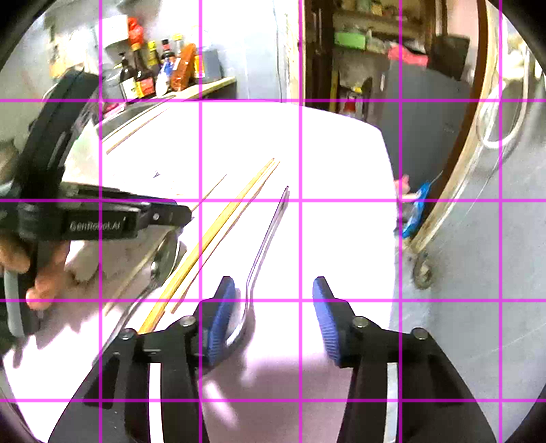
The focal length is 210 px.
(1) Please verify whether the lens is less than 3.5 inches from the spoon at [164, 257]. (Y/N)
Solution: N.
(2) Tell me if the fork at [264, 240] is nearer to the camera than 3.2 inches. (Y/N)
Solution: N.
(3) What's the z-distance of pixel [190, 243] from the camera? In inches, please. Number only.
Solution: 6.7
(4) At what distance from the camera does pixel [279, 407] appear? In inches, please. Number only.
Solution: 3.4
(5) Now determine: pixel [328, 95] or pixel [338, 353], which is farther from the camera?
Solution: pixel [328, 95]
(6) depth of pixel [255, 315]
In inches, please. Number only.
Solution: 5.0
